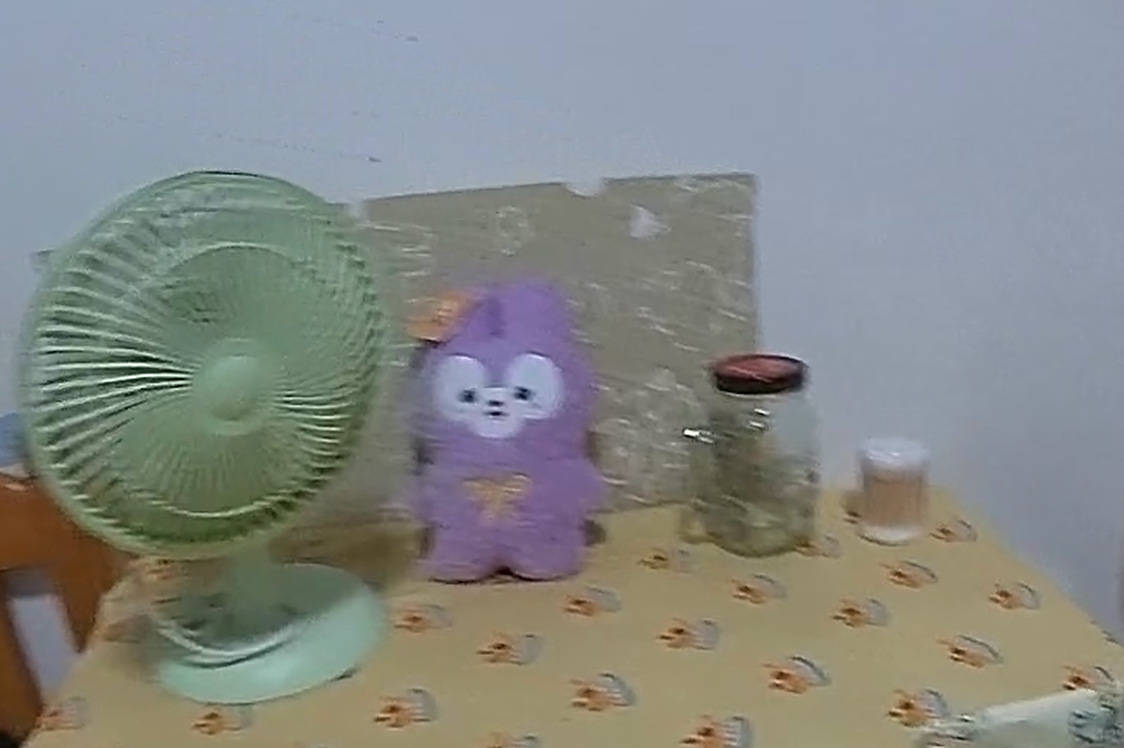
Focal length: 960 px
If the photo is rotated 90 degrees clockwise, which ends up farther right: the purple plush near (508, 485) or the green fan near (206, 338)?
The green fan
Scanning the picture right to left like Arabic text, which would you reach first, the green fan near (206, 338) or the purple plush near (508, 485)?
The purple plush
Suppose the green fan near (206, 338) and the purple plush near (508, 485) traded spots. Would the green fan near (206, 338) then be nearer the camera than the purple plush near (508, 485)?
No
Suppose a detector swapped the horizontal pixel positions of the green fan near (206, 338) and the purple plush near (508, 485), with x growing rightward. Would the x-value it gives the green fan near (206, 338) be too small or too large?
Too large
